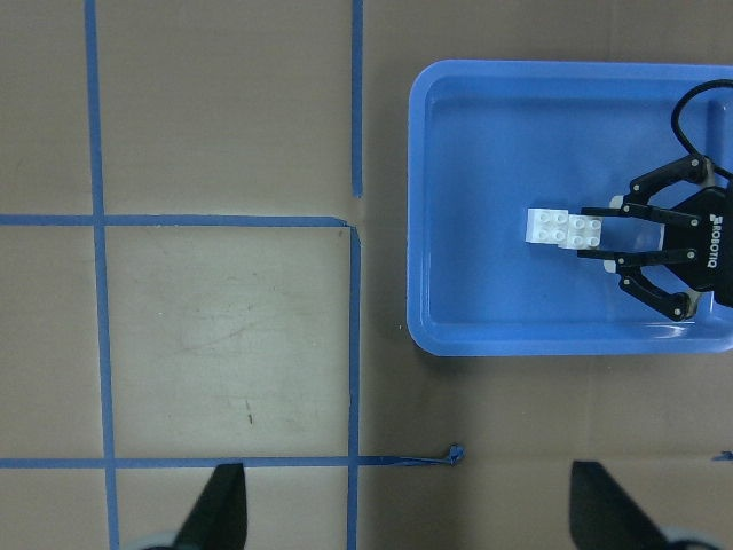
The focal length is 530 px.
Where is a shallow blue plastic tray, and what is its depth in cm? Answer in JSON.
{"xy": [481, 171], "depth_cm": 50.6}
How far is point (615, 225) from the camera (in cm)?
51.7
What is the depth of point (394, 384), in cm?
52.8
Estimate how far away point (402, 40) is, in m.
0.49
